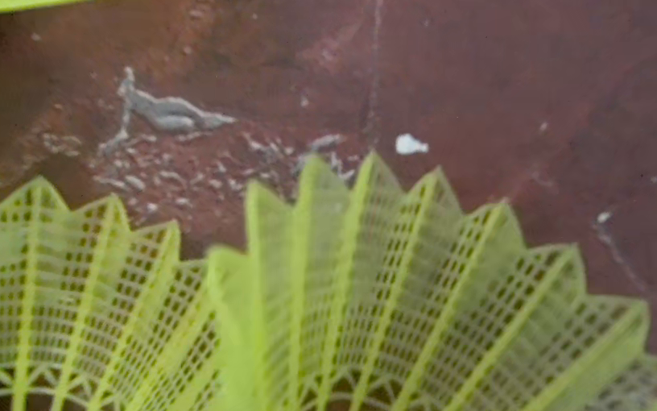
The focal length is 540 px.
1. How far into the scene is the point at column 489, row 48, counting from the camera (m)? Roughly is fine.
0.09 m
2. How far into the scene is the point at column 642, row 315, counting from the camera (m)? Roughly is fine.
0.09 m
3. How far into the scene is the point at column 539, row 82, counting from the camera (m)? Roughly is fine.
0.09 m
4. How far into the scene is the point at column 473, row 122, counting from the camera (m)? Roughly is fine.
0.09 m
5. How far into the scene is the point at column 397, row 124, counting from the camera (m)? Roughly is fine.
0.10 m
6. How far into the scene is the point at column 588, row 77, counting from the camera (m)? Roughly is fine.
0.09 m
